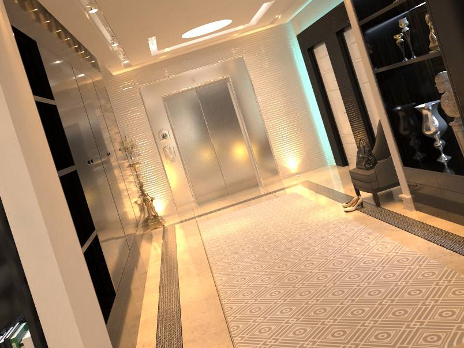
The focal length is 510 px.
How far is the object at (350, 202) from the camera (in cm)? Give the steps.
Opposite edges: (342, 206), (358, 196)
Real size ≈ 21.5 cm
Size in pixels = sqrt((358 - 342)^2 + (206 - 196)^2) = 19 px
Distance = focal length * real size / size in pixels = 510 * 21.5 / 19 = 577.1 cm
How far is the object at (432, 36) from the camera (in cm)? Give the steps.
Opposite edges: (426, 12), (435, 51)
Real size ≈ 31.3 cm
Size in pixels = sqrt((435 - 426)^2 + (51 - 12)^2) = 40 px
Distance = focal length * real size / size in pixels = 510 * 31.3 / 40 = 399.1 cm
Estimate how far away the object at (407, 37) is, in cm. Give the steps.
Opposite edges: (398, 19), (407, 60)
Real size ≈ 36.0 cm
Size in pixels = sqrt((407 - 398)^2 + (60 - 19)^2) = 42 px
Distance = focal length * real size / size in pixels = 510 * 36.0 / 42 = 437.1 cm
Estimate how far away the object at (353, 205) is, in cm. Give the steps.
Opposite edges: (343, 208), (362, 200)
Real size ≈ 22.7 cm
Size in pixels = sqrt((362 - 343)^2 + (208 - 200)^2) = 21 px
Distance = focal length * real size / size in pixels = 510 * 22.7 / 21 = 551.3 cm
